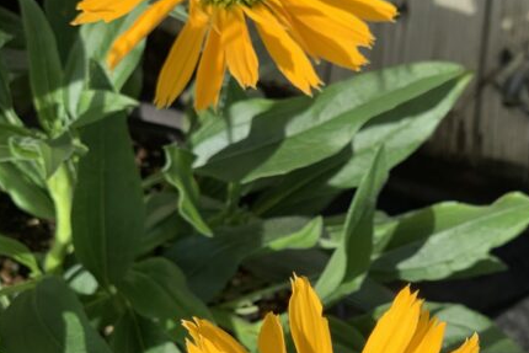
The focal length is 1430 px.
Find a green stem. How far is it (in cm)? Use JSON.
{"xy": [63, 218], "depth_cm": 36.7}
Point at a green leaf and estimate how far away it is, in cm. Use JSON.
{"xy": [327, 121], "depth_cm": 35.9}
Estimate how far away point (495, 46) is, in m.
0.49
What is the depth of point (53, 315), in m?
0.32
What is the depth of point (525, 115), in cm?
48.8
